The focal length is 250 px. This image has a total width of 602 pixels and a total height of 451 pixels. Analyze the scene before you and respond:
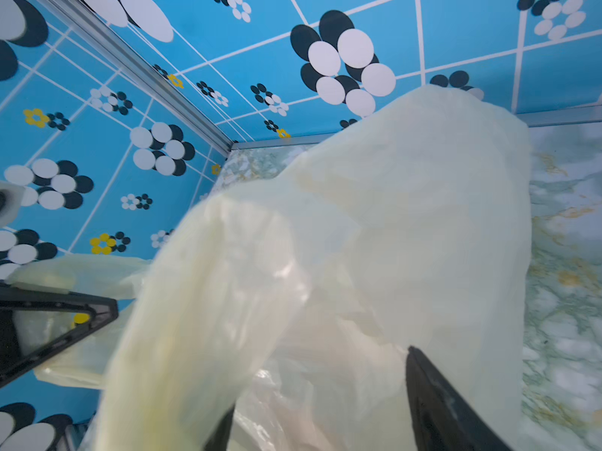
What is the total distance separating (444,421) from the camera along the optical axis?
6.3 centimetres

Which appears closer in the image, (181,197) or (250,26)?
(250,26)

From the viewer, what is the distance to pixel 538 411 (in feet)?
0.663

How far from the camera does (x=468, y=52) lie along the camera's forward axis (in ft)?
0.967

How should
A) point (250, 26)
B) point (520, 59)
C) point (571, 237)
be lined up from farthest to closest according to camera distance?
point (250, 26) > point (520, 59) > point (571, 237)

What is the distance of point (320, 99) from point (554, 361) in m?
0.468

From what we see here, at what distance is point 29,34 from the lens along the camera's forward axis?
1.621ft

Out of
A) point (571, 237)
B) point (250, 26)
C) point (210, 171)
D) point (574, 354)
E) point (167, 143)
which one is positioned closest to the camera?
point (574, 354)

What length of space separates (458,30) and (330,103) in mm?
230

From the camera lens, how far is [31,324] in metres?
0.194

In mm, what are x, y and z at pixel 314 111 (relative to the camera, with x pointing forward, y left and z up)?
(508, -31, 219)

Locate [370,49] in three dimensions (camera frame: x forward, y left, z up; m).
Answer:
(0.348, -0.100, 0.237)

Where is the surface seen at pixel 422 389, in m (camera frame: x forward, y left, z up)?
(0.075, -0.037, -0.047)

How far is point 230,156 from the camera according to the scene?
71.1 centimetres

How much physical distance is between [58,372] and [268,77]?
0.477 metres

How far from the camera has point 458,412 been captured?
60 millimetres

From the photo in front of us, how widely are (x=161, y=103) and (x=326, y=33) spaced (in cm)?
48.7

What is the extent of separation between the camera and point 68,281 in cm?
21.1

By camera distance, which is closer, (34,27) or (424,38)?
(424,38)

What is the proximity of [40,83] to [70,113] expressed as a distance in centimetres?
5.6

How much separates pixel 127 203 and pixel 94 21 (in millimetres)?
348

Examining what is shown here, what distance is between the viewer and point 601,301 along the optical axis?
0.203 meters

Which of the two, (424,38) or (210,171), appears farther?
(210,171)
